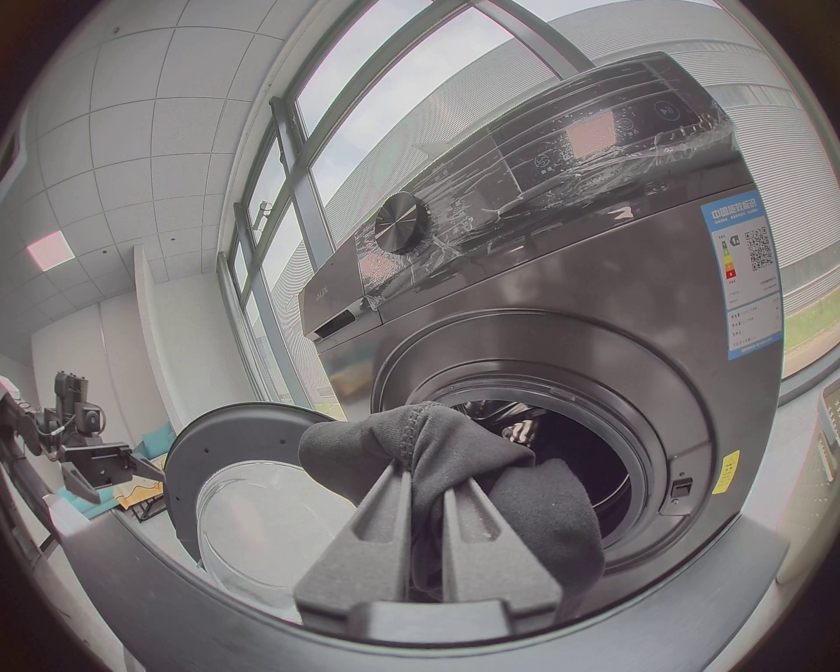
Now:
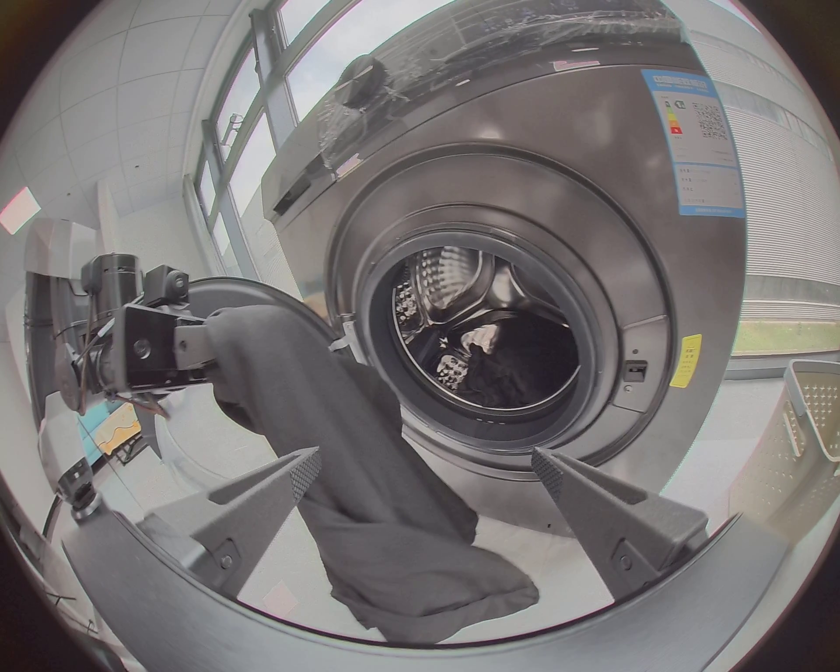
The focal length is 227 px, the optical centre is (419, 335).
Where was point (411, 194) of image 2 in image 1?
[465, 348]
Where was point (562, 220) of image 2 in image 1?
[619, 380]
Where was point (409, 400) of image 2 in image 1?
hidden
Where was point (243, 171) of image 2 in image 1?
[274, 256]
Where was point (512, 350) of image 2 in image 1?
[557, 448]
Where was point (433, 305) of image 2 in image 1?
[472, 403]
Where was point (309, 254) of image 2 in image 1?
[354, 380]
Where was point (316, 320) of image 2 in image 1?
hidden
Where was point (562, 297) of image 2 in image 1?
[617, 442]
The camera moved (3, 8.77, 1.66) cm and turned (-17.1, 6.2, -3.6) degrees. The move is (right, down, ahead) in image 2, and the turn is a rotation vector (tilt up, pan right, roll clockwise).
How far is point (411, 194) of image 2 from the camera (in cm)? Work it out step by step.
Same point in image 1: (465, 348)
Lens distortion: too large to triangulate
Estimated depth ≈ 20.1 cm
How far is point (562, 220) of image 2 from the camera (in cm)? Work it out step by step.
Same point in image 1: (619, 380)
Lens distortion: too large to triangulate
Estimated depth ≈ 14.7 cm
